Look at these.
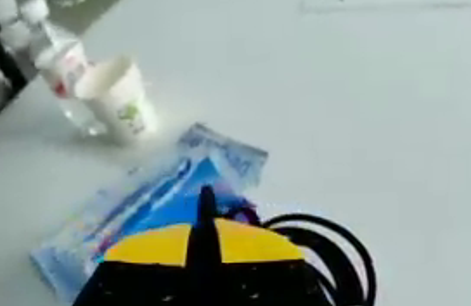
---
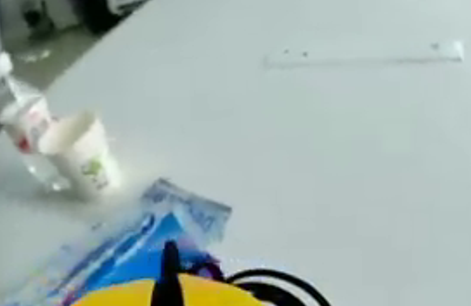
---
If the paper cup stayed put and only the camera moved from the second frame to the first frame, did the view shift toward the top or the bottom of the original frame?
The bottom

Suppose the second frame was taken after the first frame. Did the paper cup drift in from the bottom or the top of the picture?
The top

